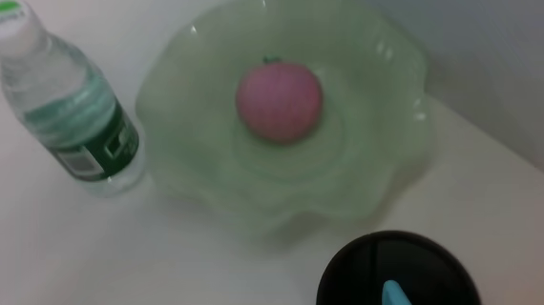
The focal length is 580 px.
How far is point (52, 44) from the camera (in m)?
0.350
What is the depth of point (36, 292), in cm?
41.7
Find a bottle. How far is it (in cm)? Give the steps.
Pixel: (59, 95)
Edges: (27, 127), (93, 64)
Size in pixels = sqrt((93 - 27)^2 + (127 - 64)^2) = 91 px
Real size ≈ 5.9 cm
Distance = focal length * real size / size in pixels = 580 * 5.9 / 91 = 37.6 cm
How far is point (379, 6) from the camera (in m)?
0.460
